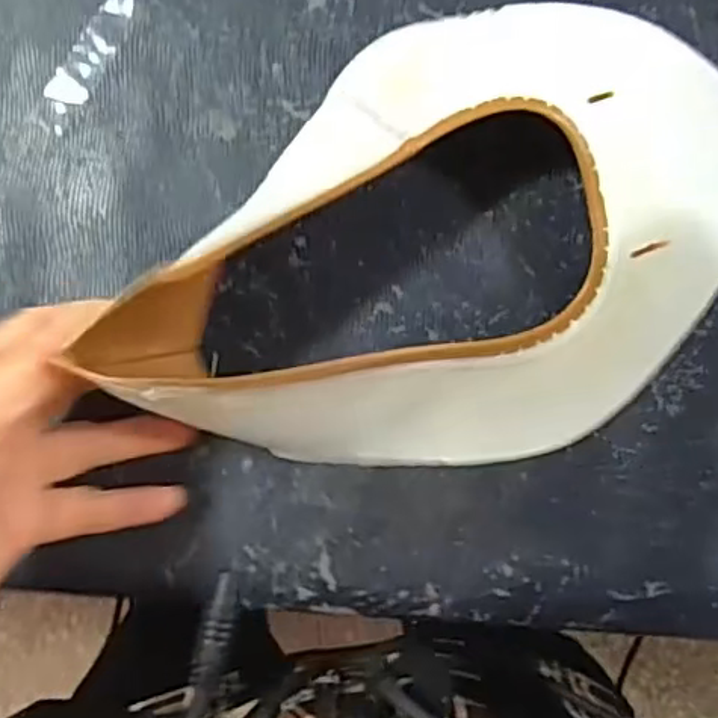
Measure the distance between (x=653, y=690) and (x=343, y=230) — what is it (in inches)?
34.89

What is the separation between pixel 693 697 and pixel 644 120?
90.0 centimetres

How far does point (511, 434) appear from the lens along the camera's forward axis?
0.320 meters

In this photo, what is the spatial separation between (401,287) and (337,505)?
0.087m

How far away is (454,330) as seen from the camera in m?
0.328

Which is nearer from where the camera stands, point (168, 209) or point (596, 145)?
point (596, 145)

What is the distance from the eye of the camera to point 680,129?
303mm

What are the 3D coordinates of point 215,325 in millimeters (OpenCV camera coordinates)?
(-54, -14, 328)

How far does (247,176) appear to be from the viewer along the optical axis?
0.327 meters

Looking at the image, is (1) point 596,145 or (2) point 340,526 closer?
(1) point 596,145

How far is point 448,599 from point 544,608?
0.037 metres

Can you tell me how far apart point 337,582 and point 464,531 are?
0.052m

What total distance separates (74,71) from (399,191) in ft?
0.441

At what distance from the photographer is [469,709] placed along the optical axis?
330mm

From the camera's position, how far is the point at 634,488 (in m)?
0.323

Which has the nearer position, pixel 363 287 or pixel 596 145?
pixel 596 145

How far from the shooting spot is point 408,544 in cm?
32.6

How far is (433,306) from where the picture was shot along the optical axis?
1.073ft

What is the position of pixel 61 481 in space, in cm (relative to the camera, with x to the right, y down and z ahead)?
(-10.1, 4.1, 30.0)

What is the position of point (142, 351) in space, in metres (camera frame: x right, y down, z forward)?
(-0.075, -0.003, 0.301)

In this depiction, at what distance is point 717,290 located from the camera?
31.8cm
